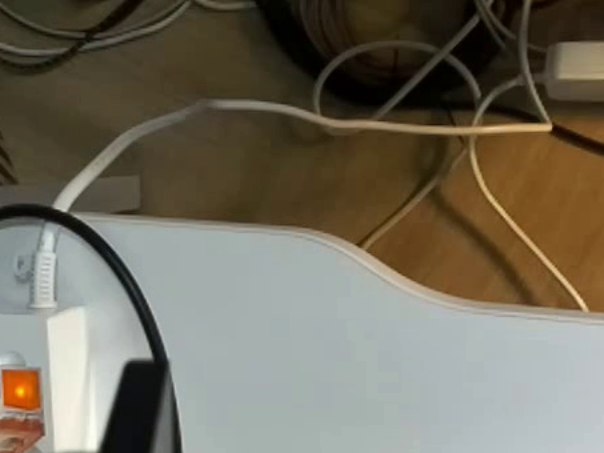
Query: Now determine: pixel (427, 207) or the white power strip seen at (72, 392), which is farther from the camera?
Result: pixel (427, 207)
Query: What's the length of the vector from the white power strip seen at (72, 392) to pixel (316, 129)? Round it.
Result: 30 in
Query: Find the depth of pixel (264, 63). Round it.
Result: 49 in
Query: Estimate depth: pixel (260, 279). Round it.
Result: 19 in
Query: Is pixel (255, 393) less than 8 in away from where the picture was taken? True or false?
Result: false
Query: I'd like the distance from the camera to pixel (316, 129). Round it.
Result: 48 in
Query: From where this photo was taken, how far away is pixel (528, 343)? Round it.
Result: 18 in
